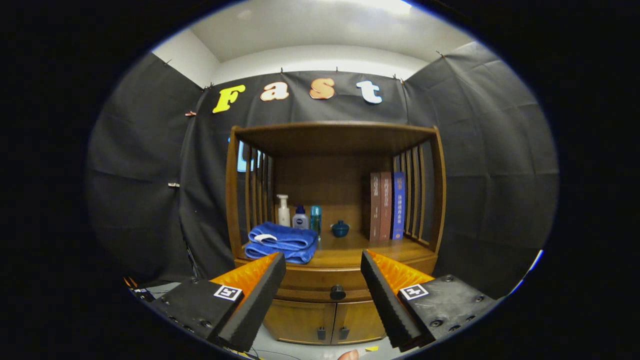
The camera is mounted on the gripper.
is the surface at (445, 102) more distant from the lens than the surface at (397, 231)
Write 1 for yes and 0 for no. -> 1
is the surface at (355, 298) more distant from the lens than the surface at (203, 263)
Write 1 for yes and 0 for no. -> 0
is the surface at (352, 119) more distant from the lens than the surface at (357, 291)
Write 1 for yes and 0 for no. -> 1
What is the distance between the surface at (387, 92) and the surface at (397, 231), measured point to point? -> Roughly 1221 mm in a straight line.
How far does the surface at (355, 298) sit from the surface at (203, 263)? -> Best guess: 1272 mm.
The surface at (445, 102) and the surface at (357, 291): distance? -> About 1237 mm, straight-line.
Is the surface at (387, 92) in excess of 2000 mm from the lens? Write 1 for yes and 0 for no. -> 0
